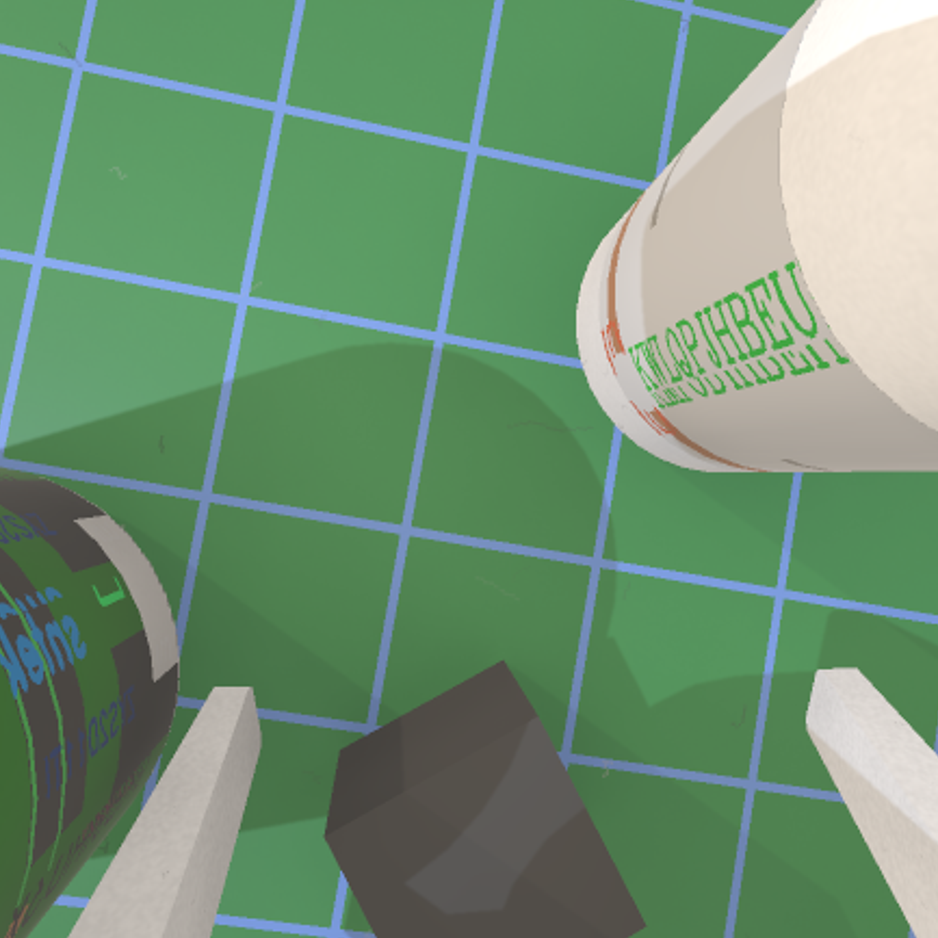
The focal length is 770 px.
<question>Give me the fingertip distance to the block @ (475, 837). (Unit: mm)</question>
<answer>~20 millimeters</answer>
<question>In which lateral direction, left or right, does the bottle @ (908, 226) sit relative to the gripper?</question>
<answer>Right</answer>
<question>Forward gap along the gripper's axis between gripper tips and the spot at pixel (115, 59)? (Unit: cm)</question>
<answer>~6.1 centimeters</answer>
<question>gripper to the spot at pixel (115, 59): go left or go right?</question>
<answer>Left</answer>
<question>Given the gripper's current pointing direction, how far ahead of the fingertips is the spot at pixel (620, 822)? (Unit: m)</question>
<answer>~0.007 meters</answer>
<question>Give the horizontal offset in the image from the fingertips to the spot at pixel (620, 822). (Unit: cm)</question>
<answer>Right: 1.7 centimeters</answer>
